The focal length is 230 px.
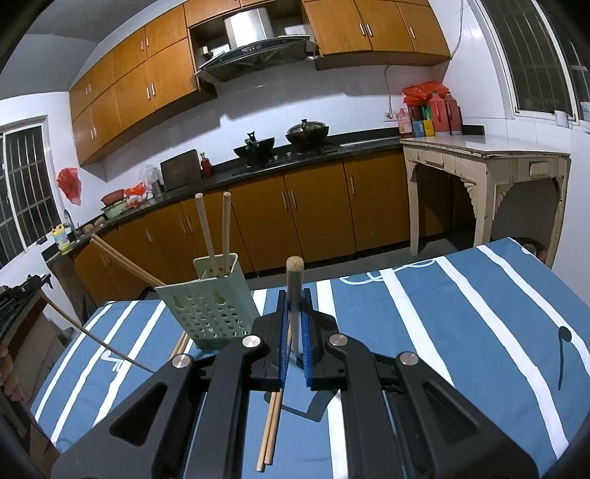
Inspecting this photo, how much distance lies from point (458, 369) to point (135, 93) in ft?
7.621

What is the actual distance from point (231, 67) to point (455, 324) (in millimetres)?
1890

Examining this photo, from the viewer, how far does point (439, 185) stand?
133.7 cm

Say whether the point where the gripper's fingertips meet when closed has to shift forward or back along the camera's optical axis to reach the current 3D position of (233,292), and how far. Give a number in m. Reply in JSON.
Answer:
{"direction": "forward", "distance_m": 0.157}

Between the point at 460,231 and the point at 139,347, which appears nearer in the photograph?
the point at 139,347

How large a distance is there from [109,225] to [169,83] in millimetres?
1268

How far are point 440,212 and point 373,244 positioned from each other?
582mm

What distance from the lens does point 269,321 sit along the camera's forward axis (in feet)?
0.304

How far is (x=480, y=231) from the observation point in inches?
24.86

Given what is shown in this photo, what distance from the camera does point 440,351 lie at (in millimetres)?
236

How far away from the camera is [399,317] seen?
1.050 ft

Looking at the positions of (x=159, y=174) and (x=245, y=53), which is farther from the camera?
(x=159, y=174)

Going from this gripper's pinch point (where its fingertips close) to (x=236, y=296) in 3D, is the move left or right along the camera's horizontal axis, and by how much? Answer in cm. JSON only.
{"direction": "left", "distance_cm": 7.8}

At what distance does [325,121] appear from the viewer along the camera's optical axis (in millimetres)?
1702

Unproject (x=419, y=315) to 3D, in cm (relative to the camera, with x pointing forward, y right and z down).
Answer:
(30.8, 19.7, 12.1)

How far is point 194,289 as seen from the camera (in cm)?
28.0

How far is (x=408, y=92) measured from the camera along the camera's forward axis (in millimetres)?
1466

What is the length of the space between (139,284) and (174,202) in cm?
95.2

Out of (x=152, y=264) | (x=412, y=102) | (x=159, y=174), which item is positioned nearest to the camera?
(x=412, y=102)

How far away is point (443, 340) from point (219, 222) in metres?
1.474

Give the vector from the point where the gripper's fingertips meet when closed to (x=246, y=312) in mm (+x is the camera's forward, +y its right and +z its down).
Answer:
(182, -70, 68)

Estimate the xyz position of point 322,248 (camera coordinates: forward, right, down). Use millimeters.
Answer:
(1585, 196, 61)

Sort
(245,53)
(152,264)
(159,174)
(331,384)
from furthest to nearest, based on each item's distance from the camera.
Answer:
(159,174) → (152,264) → (245,53) → (331,384)

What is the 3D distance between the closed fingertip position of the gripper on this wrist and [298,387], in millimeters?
199

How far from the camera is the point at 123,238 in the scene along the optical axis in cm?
159.3

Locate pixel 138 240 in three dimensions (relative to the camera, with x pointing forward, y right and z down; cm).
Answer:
(159.1, -131.4, 1.1)

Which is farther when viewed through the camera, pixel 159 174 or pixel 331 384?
pixel 159 174
